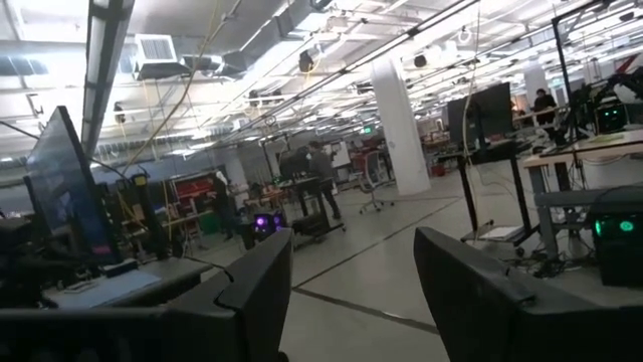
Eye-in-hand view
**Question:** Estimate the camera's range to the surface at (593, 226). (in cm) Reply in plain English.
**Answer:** The camera sees the surface at (593, 226) at a depth of 205.4 cm.

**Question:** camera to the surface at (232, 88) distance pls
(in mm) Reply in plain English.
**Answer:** The camera is separated from the surface at (232, 88) by 4848 mm.

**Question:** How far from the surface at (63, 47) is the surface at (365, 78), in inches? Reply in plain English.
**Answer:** Straight-line distance, the surface at (365, 78) to the surface at (63, 47): 154.5 in.

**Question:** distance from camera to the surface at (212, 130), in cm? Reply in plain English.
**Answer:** Looking through the camera, the surface at (212, 130) is about 483.3 cm away.

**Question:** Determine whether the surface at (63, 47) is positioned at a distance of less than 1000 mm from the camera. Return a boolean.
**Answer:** false

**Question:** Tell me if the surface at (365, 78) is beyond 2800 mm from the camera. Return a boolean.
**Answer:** true

